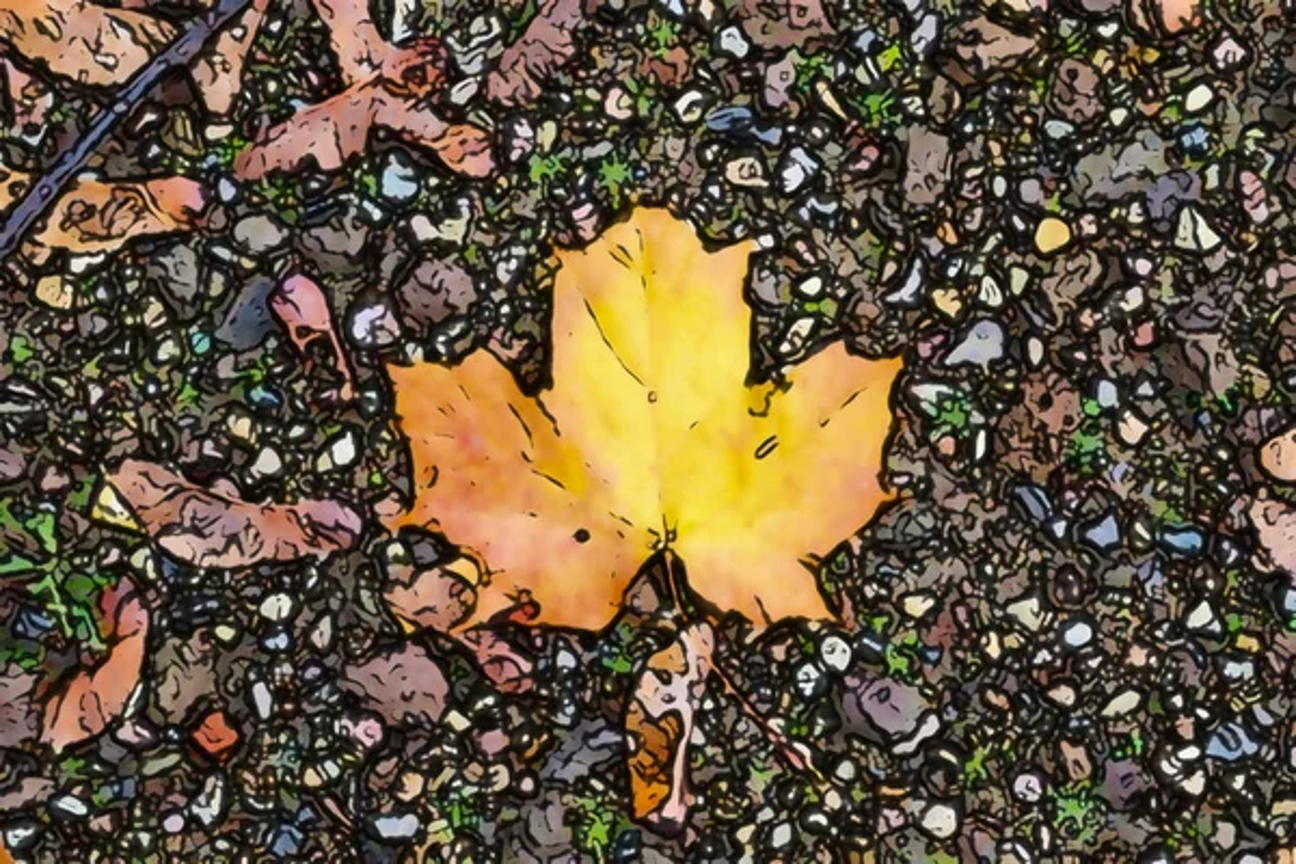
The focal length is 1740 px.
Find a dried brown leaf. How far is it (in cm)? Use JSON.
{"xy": [230, 521], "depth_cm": 35.7}
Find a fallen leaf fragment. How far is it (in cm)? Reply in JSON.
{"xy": [649, 443], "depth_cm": 34.3}
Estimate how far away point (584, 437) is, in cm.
34.5
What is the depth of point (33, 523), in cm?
35.5
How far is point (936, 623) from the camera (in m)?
0.367
